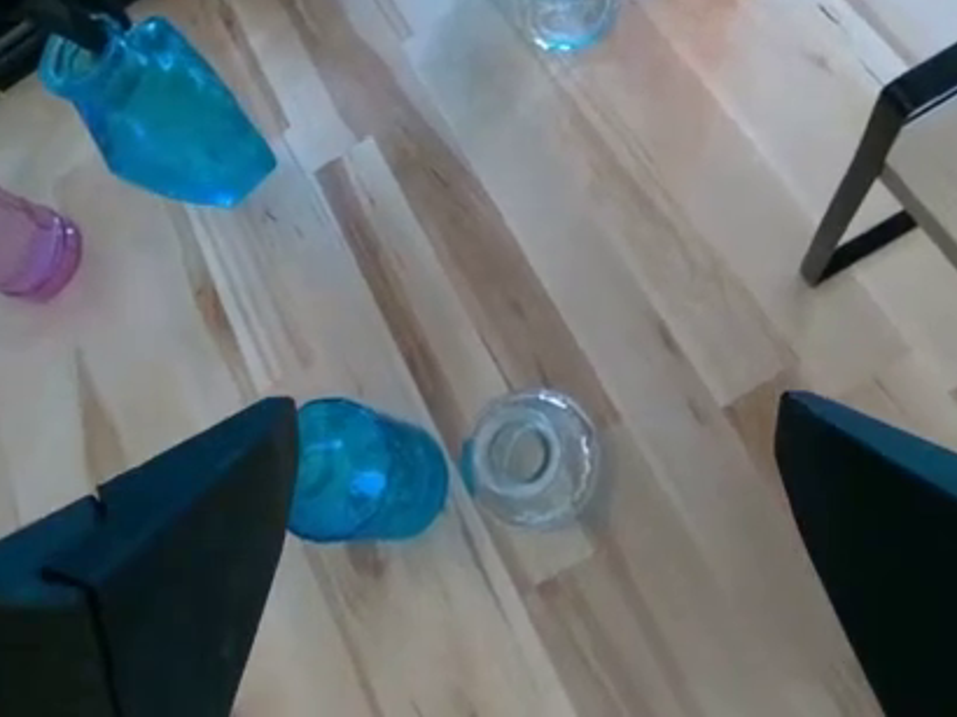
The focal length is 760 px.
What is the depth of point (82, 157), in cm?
54.2
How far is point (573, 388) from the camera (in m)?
0.396
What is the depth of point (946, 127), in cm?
23.8
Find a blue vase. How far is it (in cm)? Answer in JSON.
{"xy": [180, 143], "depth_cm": 39.4}
